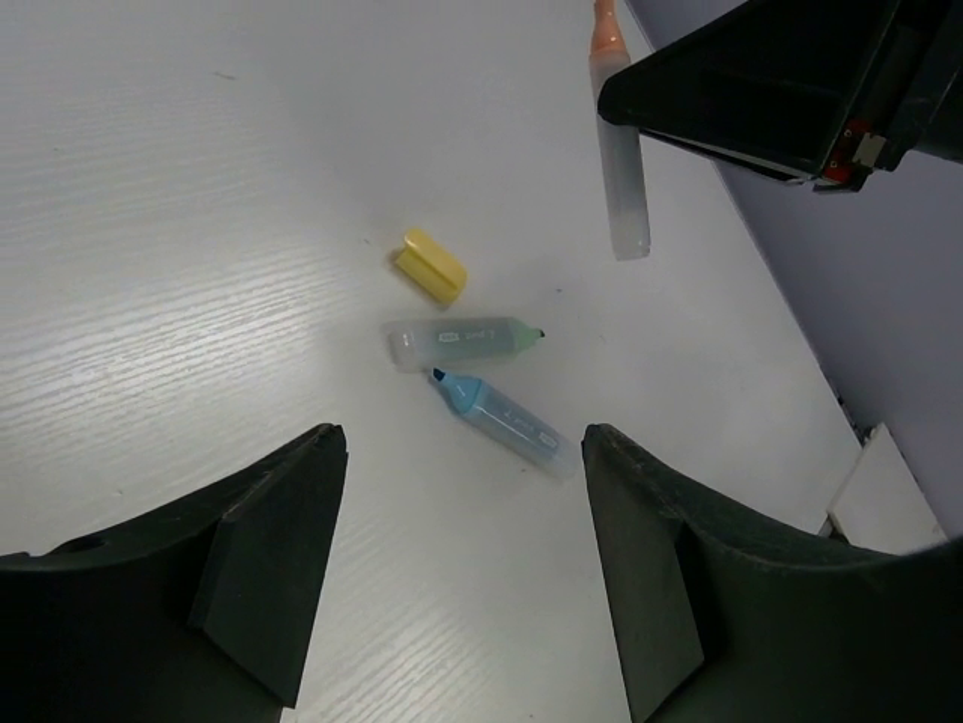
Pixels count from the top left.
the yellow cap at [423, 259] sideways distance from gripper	27 millimeters to the left
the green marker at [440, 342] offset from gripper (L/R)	18 millimeters to the left
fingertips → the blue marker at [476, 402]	165 millimeters
